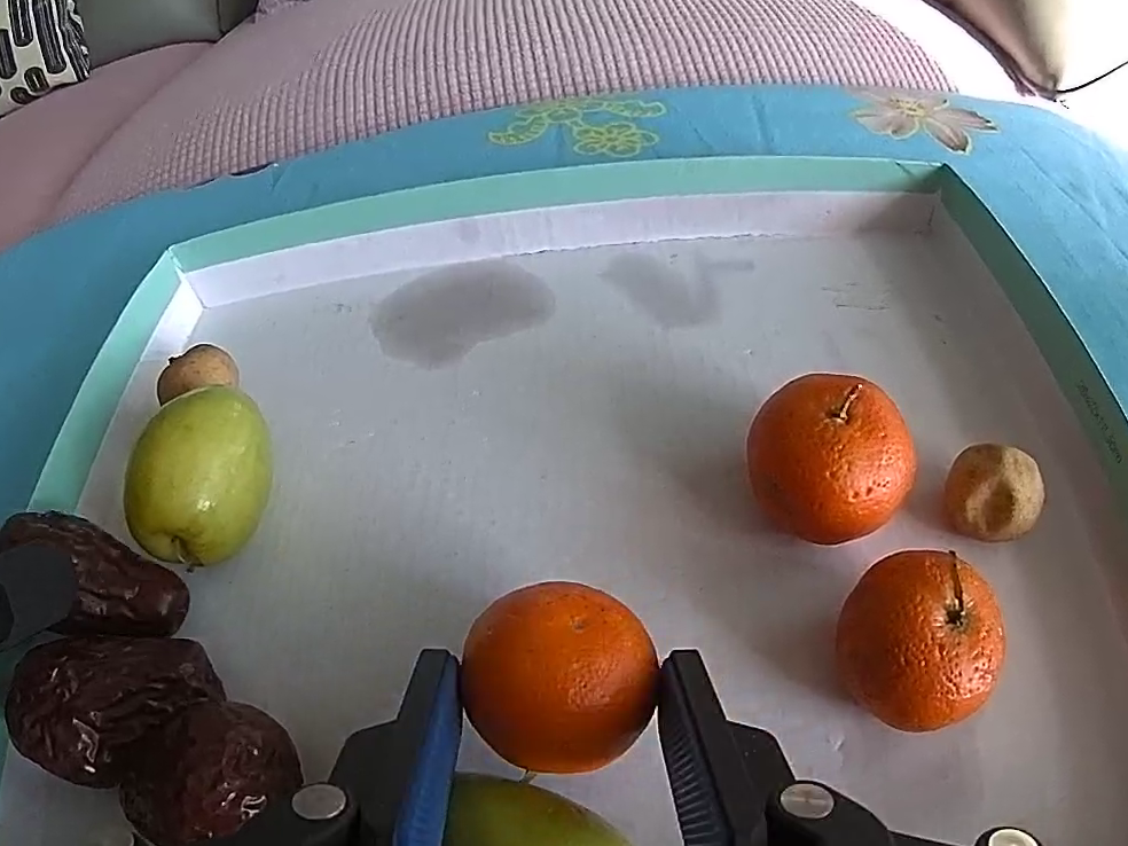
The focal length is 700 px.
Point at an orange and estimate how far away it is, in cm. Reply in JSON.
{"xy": [558, 666], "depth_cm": 11.2}
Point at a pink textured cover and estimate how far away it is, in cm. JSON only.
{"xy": [603, 15], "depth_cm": 38.0}
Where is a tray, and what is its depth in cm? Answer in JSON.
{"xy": [501, 382], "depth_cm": 20.1}
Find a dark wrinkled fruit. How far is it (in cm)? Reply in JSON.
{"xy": [87, 697], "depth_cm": 12.7}
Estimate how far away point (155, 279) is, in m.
0.220
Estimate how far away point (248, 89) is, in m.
0.398
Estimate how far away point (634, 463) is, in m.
0.179
